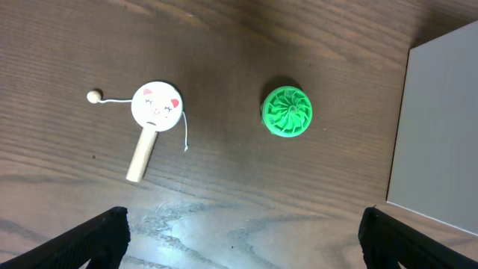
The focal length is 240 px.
The off-center distance of the pale bare-wood handle from the gripper centerline is 93 mm left.
Seen from the camera, the green ribbed toy lies at a depth of 243 mm.
Measured against the claw, the green ribbed toy lies right.
The gripper's remaining advance to be level with the pale bare-wood handle is 143 mm.
